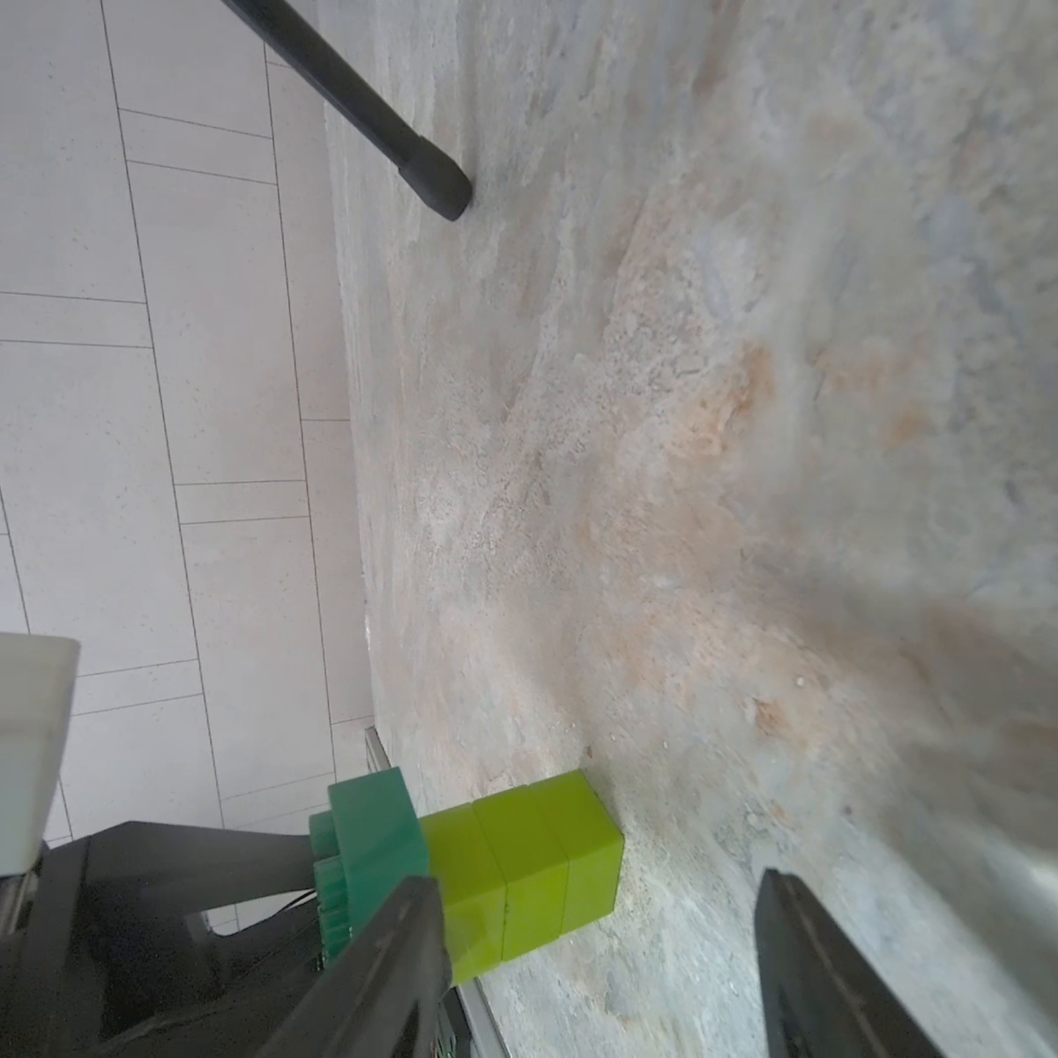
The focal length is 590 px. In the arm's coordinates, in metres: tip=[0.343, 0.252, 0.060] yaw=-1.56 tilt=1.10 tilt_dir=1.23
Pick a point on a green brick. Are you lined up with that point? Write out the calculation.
Green brick: at (529, 853)
Where the gripper would land, going straight down: (802, 819)
Offset right in the picture ≈ -0.076 m
Offset up in the picture ≈ -0.042 m
Picture right, in the arm's axes = (cos(yaw), sin(yaw)) = (cos(-1.56), sin(-1.56)) = (0.011, -1.000)
Picture up, in the arm's axes = (-sin(yaw), cos(yaw)) = (1.000, 0.011)
Move = offset right * picture right + offset up * picture up = -0.076 * (0.011, -1.000) + (-0.042) * (1.000, 0.011) = (-0.043, 0.076) m
New position = tip + move = (0.343, 0.252) + (-0.043, 0.076) = (0.300, 0.328) m
Distance to move = sqrt((-0.043)^2 + 0.076^2) = 0.087 m
Lined up (within 0.02 m)? 0.087 >= 0.02, so no
